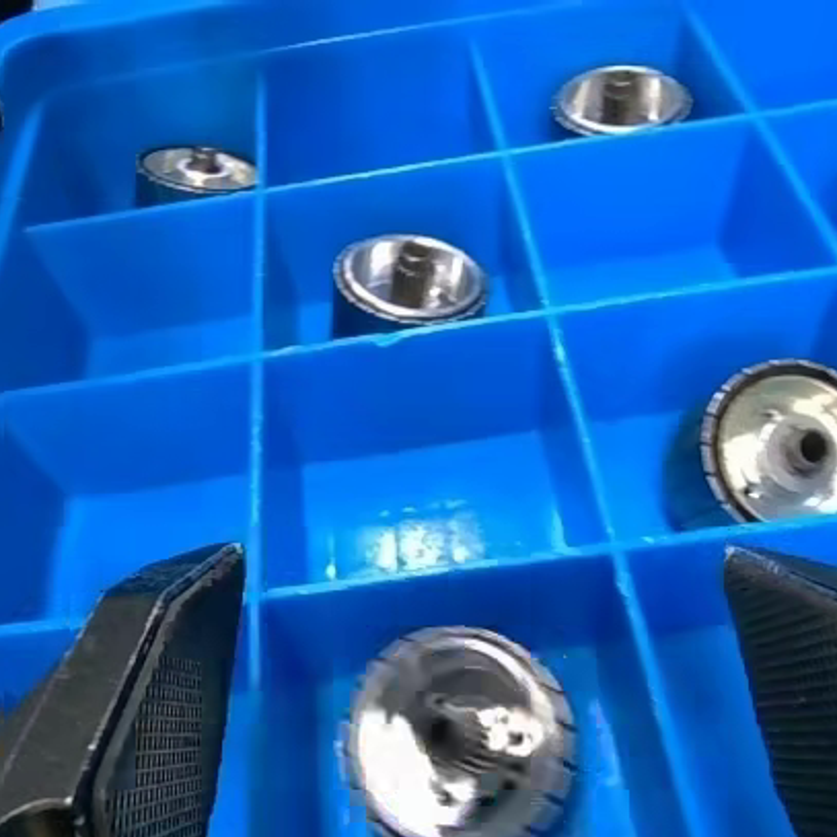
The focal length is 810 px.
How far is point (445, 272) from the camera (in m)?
0.167
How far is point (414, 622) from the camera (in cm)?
12.9
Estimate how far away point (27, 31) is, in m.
0.181
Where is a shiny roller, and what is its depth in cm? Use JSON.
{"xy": [455, 745], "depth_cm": 11.9}
